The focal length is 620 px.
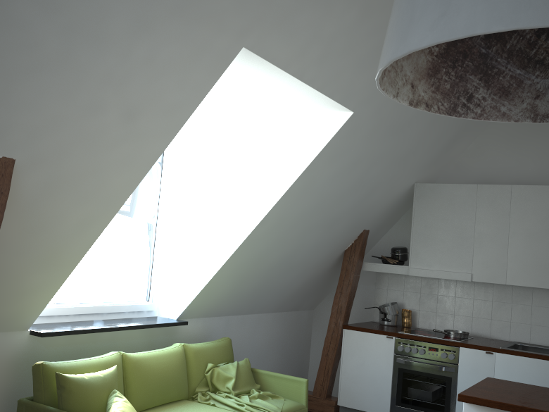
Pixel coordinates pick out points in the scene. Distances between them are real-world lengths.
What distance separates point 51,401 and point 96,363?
40 cm

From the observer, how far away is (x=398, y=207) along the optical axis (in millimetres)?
6442

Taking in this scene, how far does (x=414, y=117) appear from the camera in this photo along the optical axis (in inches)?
201

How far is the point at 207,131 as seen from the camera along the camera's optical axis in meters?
5.04

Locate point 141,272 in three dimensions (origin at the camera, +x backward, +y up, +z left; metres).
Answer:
(-26.64, -2.88, 5.74)

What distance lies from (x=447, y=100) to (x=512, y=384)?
264cm

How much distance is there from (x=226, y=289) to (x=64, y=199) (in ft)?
7.53

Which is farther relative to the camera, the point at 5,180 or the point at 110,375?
the point at 110,375

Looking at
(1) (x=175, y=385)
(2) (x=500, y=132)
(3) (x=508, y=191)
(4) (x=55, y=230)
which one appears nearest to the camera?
(4) (x=55, y=230)

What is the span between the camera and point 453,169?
650 centimetres

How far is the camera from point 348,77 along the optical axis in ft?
13.2

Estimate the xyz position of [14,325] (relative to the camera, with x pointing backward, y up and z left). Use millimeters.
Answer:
(-3638, -704, 1538)

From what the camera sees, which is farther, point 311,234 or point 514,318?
point 514,318

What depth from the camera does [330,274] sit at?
6.60 metres

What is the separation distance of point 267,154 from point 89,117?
6.70 ft

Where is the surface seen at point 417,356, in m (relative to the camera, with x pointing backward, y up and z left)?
(-5.74, -1.37, -1.30)

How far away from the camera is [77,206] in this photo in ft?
10.6

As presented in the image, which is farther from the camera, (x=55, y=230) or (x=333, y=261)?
(x=333, y=261)

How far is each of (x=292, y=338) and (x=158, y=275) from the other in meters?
2.17

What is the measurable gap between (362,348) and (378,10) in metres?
3.41

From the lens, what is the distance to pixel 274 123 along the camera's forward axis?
4732 millimetres

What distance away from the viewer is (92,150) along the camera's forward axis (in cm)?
301

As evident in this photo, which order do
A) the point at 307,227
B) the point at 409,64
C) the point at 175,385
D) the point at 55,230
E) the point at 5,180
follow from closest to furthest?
the point at 409,64 < the point at 5,180 < the point at 55,230 < the point at 175,385 < the point at 307,227
